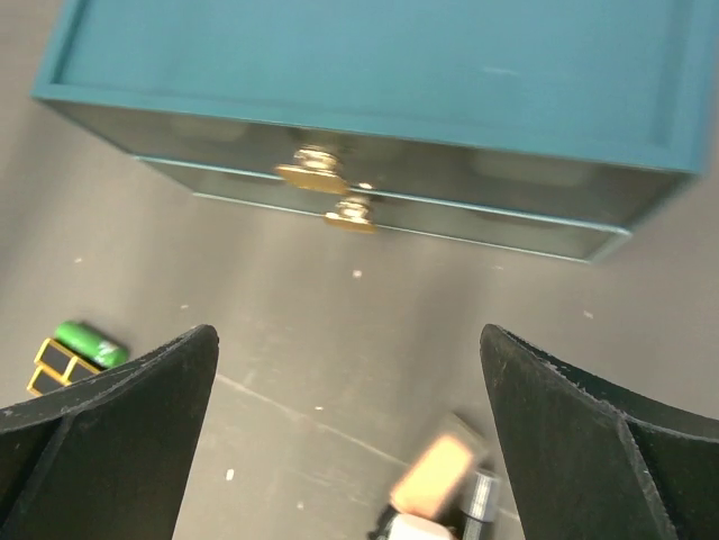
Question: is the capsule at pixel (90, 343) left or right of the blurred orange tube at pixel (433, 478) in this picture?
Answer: left

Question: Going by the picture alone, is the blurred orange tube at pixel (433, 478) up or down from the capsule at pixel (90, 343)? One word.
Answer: down

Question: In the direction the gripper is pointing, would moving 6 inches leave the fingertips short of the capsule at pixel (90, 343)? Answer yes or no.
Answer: no

